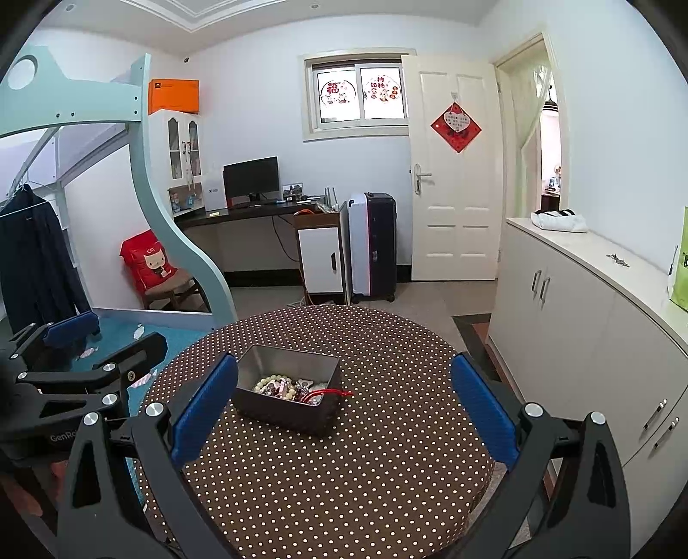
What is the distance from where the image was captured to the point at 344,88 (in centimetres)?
192.2

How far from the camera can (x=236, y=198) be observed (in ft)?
7.205

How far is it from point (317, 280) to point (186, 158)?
161.9 cm

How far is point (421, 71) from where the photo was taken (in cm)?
158.8

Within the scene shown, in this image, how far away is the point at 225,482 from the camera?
23.1 centimetres

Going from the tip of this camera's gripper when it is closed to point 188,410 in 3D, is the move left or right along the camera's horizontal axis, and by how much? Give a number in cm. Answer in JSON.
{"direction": "left", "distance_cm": 5.2}

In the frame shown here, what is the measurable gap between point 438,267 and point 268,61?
2459mm

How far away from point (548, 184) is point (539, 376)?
491.1cm

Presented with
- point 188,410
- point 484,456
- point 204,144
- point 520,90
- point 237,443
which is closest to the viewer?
point 188,410

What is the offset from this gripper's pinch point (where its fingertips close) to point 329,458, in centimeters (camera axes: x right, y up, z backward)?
(-1.8, -18.1, -14.4)

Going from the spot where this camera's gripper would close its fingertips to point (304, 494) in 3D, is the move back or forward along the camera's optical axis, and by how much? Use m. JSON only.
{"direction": "forward", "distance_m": 0.097}

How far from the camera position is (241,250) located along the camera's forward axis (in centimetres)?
250.7

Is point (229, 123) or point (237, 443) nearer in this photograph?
point (237, 443)

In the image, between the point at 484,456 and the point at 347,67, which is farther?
the point at 347,67

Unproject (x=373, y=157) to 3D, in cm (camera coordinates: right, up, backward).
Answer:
(25.0, 102.4, -203.6)

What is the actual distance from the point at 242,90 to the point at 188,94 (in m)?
0.516

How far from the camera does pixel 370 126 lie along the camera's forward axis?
2.027 meters

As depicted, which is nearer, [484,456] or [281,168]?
[484,456]

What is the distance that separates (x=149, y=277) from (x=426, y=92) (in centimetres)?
255.1

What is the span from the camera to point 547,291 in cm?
82.2

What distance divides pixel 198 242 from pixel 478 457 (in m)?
2.596

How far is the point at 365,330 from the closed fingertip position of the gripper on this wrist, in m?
0.404

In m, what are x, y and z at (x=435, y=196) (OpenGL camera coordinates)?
(0.755, 0.691, -2.019)

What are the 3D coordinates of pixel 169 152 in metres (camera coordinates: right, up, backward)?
(-1.425, 1.057, -1.649)

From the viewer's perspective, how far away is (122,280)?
4.725ft

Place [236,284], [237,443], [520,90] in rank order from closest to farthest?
1. [237,443]
2. [520,90]
3. [236,284]

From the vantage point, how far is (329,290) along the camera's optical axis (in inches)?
74.31
